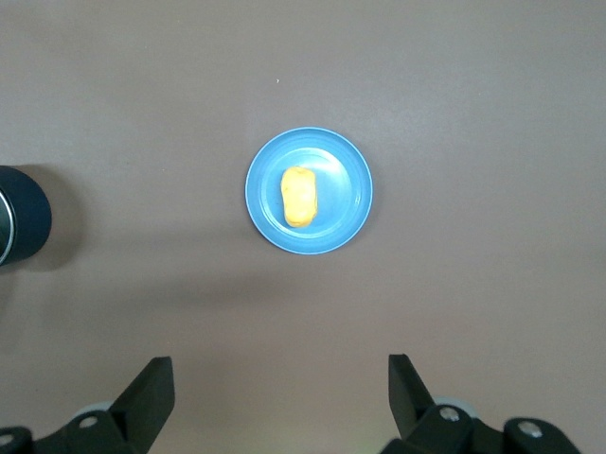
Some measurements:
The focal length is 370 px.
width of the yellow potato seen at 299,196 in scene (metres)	0.051
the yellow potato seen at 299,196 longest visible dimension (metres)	0.091
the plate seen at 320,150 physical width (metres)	0.198
